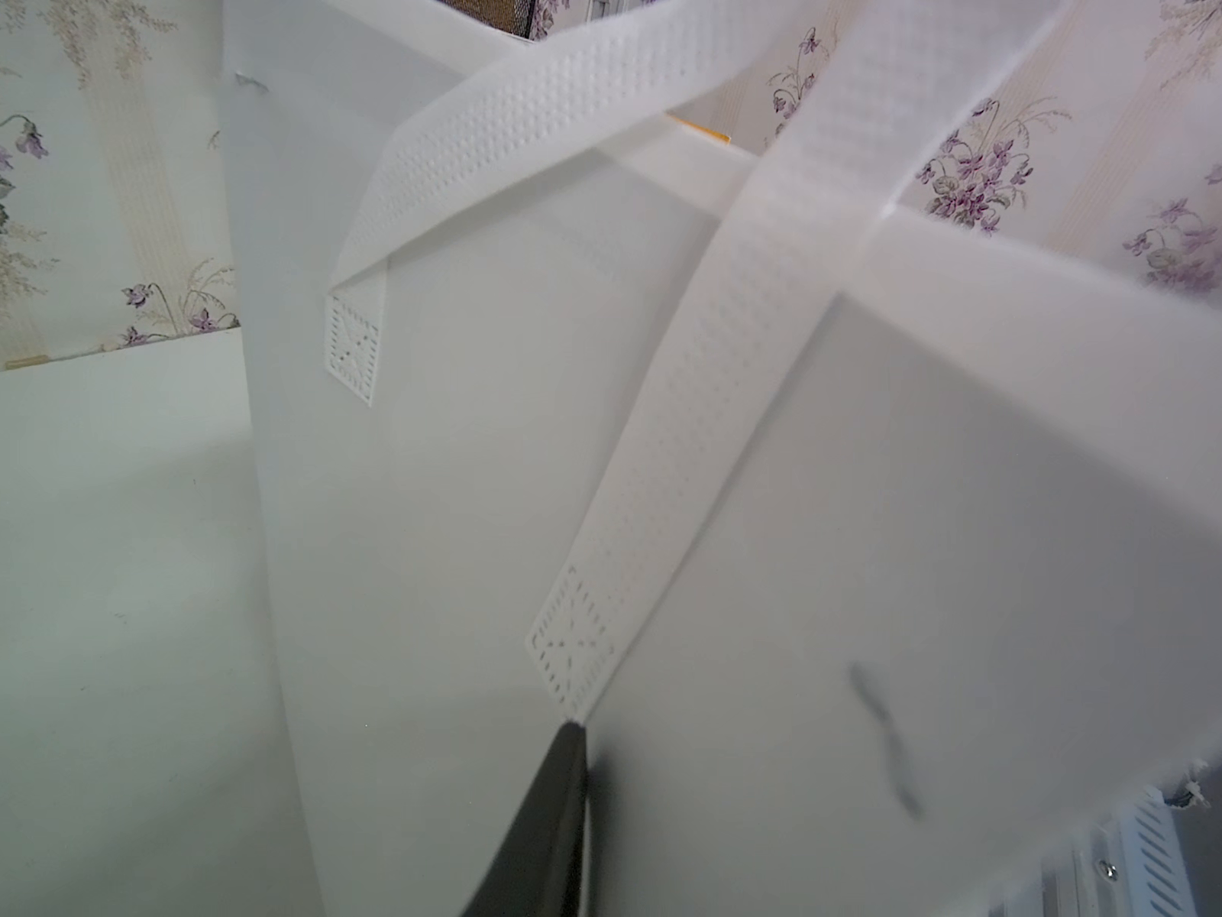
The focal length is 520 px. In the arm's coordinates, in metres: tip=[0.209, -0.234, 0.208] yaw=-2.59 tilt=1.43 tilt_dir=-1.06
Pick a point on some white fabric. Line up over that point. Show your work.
White fabric: at (709, 358)
Going straight down, the gripper lands at: (637, 743)
Gap right in the picture ≈ -0.008 m, after correcting for the viewing angle (in raw pixels, the point is right of the landing spot)
Gap up in the picture ≈ 0.017 m
Picture right, in the arm's axes = (cos(yaw), sin(yaw)) = (cos(-2.59), sin(-2.59)) = (-0.852, -0.524)
Picture up, in the arm's axes = (-sin(yaw), cos(yaw)) = (0.524, -0.852)
Move = gap right × picture right + gap up × picture up = -0.008 × (-0.852, -0.524) + 0.017 × (0.524, -0.852) = (0.016, -0.010) m
New position = tip + move = (0.209, -0.234) + (0.016, -0.010) = (0.225, -0.244) m
Length of the move = √(0.016² + (-0.010)²) = 0.019 m
Lined up before moving (within 0.02 m)? 0.019 < 0.02, so yes
